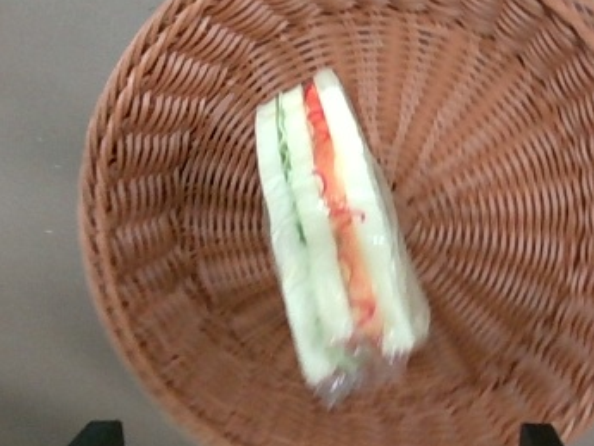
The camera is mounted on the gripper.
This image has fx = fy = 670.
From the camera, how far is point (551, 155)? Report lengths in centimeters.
34 cm
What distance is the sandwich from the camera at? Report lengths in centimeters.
28 cm
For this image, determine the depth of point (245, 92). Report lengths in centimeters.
36 cm
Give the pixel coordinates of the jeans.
not found
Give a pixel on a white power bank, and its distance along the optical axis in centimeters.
not in this picture
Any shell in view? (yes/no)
no
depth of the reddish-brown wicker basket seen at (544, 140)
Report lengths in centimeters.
34 cm
